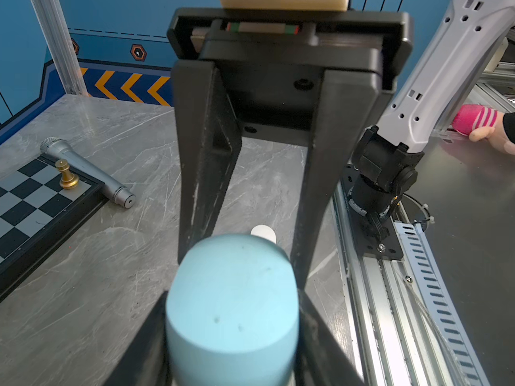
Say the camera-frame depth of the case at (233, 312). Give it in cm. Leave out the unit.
7.6

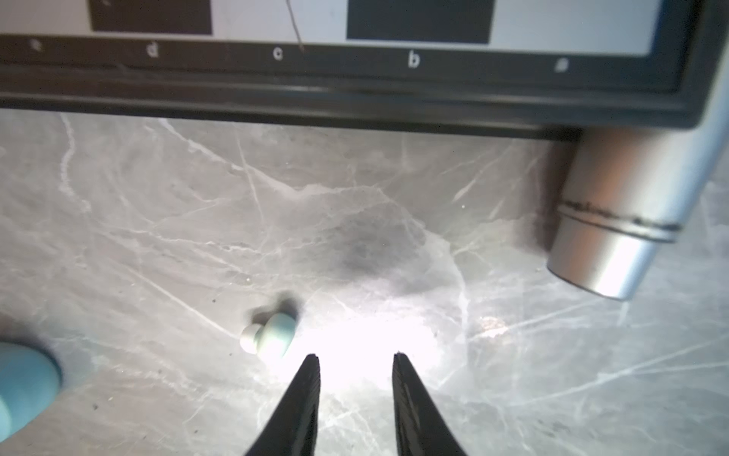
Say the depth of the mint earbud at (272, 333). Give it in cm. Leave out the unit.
12.1

